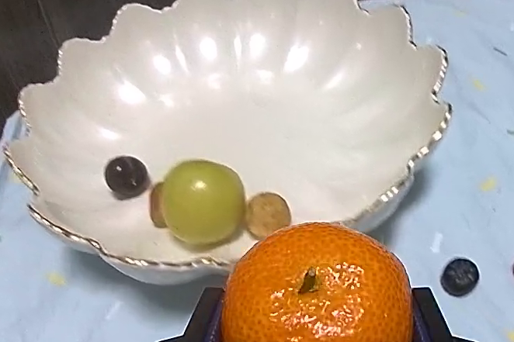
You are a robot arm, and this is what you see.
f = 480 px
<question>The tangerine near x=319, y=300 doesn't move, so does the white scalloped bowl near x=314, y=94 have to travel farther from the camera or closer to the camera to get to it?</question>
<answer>closer</answer>
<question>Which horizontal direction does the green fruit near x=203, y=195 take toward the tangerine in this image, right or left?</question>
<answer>right</answer>
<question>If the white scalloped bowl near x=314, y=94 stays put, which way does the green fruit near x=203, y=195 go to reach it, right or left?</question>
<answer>right</answer>
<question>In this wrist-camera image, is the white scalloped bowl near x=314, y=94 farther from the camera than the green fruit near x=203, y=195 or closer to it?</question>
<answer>farther</answer>
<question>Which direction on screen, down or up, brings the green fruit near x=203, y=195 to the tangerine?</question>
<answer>down</answer>
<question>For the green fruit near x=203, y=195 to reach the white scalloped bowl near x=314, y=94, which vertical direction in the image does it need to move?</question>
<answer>up</answer>
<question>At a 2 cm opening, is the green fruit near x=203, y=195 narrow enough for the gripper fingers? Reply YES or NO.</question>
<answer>NO</answer>
